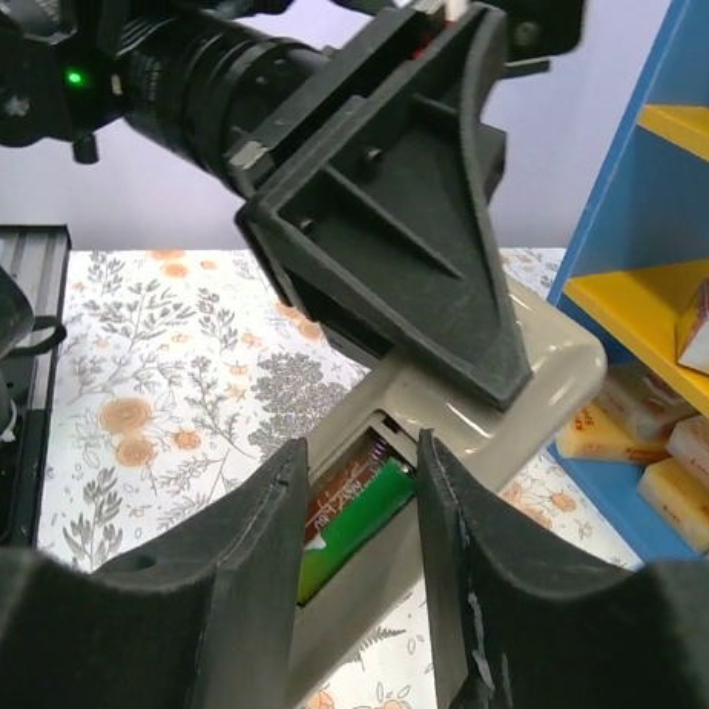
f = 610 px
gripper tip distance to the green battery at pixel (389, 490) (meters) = 0.01
